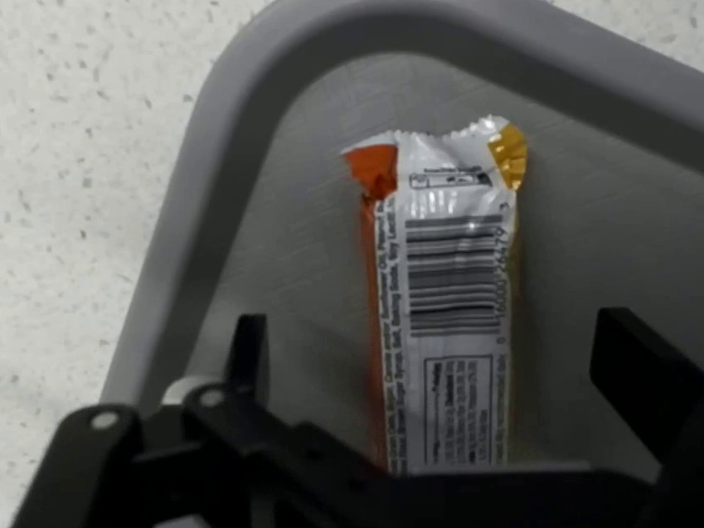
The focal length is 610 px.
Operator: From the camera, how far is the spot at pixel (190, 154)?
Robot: About 15.9 centimeters.
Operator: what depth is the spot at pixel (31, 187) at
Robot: It's roughly 18.2 centimeters from the lens.
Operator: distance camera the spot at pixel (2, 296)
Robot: 19.3 centimeters from the camera.
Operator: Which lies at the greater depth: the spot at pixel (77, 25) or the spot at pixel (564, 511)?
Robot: The spot at pixel (77, 25), it's more distant.
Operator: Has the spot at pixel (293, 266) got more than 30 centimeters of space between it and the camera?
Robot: No.
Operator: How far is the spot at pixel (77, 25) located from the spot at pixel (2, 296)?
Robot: Around 9.1 centimeters.
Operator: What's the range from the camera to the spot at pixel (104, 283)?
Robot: The depth is 19.1 centimeters.
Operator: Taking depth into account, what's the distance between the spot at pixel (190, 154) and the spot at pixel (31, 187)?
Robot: Looks like 6.1 centimeters.
